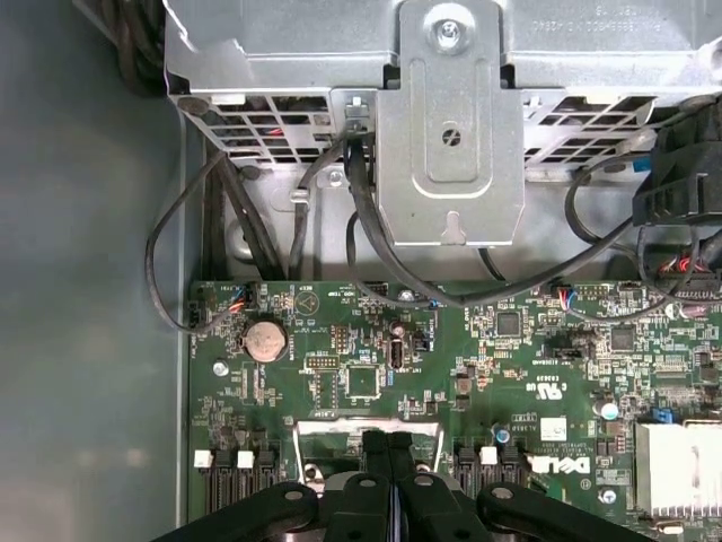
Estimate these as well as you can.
Pixel x=120, y=398 has a depth from the camera of 171 millimeters.
Pixel x=132, y=487 lies at roughly 179 millimeters from the camera.
A string stretched from pixel x=186, y=148 to pixel x=120, y=398 would measure 124 millimeters.
Between pixel x=186, y=148 and pixel x=146, y=221, the one that comes first in depth is pixel x=146, y=221.
Pixel x=667, y=43 lies at roughly 150 millimeters from the camera.
The depth of pixel x=657, y=248 is 236 millimeters.
